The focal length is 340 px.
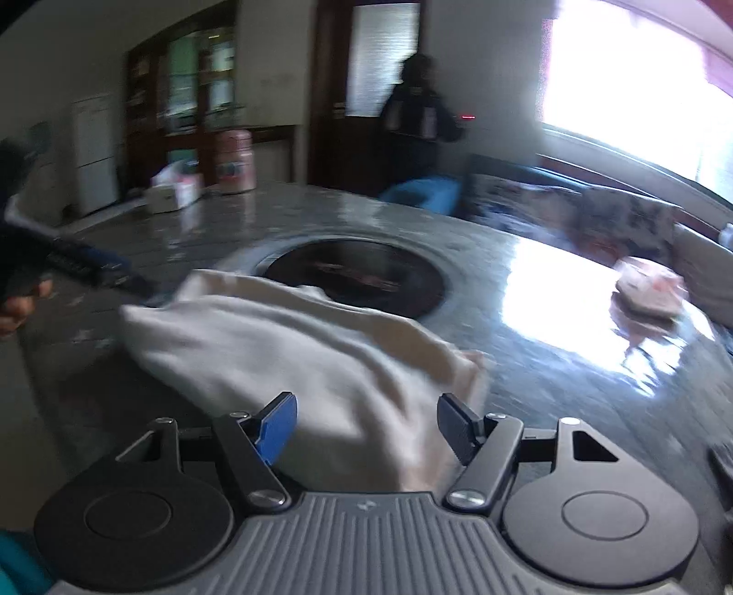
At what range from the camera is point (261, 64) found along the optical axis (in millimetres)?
2078

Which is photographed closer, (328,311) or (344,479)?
(344,479)

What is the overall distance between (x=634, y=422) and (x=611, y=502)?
0.254m

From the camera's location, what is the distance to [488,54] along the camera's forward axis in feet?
4.834

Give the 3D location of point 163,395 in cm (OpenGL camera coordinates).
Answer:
(-15.0, -5.8, -21.4)

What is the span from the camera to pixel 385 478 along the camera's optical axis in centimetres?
15.7

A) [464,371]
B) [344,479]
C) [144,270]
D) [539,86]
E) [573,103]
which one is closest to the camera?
[344,479]

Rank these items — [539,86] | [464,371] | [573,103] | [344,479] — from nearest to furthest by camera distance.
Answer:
1. [344,479]
2. [464,371]
3. [539,86]
4. [573,103]

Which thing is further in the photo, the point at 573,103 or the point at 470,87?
the point at 573,103

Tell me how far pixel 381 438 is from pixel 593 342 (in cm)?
27.7

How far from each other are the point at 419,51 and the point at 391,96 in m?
0.605

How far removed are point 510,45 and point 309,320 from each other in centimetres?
214.4

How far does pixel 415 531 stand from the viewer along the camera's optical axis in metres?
0.047

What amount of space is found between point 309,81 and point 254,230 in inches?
87.20

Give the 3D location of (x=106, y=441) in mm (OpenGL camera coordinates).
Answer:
(-177, -85, -169)

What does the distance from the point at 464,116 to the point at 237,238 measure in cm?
184.3

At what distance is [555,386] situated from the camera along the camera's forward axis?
9.95 inches

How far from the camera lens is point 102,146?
259.4 cm

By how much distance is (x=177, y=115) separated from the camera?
10.345 ft

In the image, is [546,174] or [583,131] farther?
[583,131]

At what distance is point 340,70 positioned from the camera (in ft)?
6.939

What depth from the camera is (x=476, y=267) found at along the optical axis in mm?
447

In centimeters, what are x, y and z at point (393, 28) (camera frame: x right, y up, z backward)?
(19.8, 213.3, -182.9)
